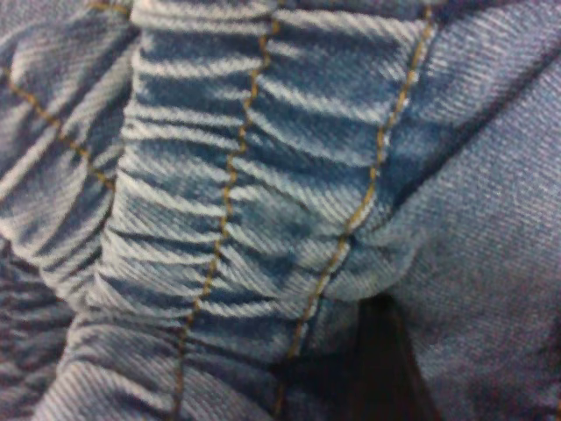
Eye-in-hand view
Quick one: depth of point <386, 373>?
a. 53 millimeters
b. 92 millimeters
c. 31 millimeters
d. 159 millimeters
b
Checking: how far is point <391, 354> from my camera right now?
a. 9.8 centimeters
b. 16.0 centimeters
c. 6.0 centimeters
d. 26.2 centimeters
a
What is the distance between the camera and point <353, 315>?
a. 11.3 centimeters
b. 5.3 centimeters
a
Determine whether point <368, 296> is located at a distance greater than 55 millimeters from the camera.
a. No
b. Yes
b
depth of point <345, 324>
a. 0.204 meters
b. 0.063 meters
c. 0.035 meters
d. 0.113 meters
d
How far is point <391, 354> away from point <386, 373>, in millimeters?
7 millimeters
